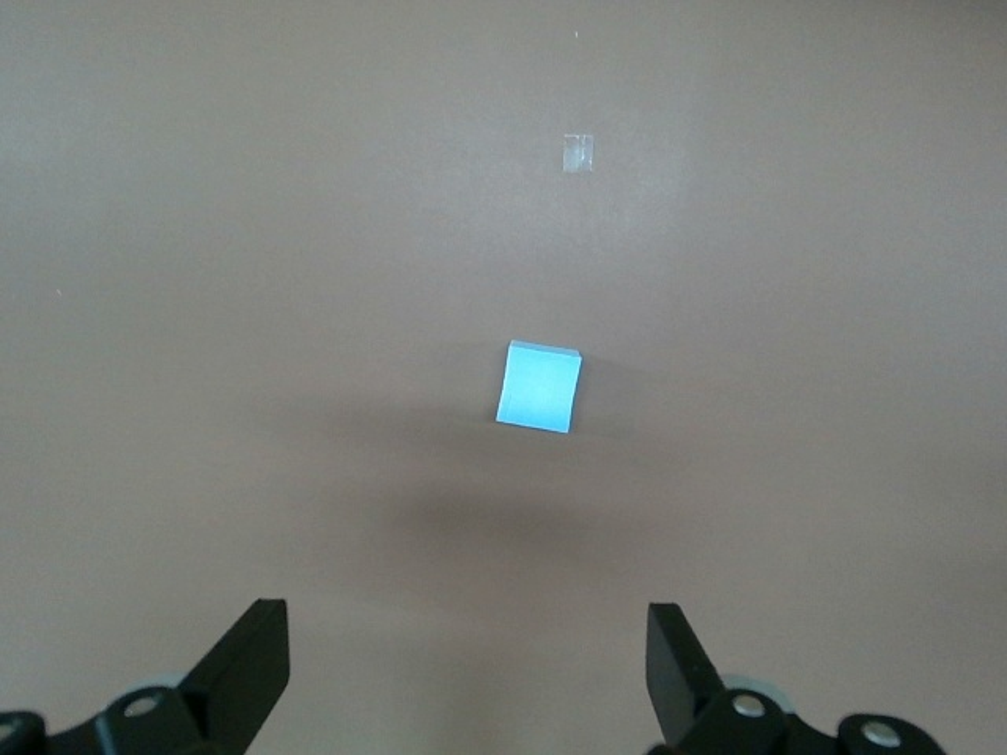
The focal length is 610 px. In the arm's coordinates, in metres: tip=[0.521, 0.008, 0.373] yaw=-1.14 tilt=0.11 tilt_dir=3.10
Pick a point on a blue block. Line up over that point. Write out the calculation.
Blue block: pixel (540, 376)
Going straight down, the gripper lands at: (516, 385)
Offset right in the picture: about 0.019 m
Offset up in the picture: about 0.006 m
Picture right, in the arm's axes = (cos(yaw), sin(yaw)) = (cos(-1.14), sin(-1.14)) = (0.418, -0.909)
Picture up, in the arm's axes = (-sin(yaw), cos(yaw)) = (0.909, 0.418)
Move = offset right * picture right + offset up * picture up = 0.019 * (0.418, -0.909) + 0.006 * (0.909, 0.418) = (0.013, -0.015) m
New position = tip + move = (0.521, 0.008) + (0.013, -0.015) = (0.534, -0.007) m
Distance to move = sqrt(0.013^2 + (-0.015)^2) = 0.01985 m
Lined up before moving (within 0.02 m)? 0.01985 < 0.02, so yes
